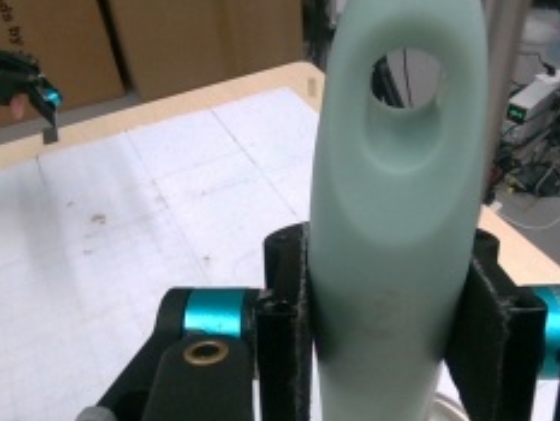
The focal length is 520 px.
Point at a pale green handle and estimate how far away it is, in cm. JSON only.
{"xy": [397, 176], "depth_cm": 7.1}
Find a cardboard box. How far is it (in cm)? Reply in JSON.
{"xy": [203, 13], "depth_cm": 206.5}
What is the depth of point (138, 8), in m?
1.925
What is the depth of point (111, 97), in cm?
216.0
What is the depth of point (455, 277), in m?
0.083
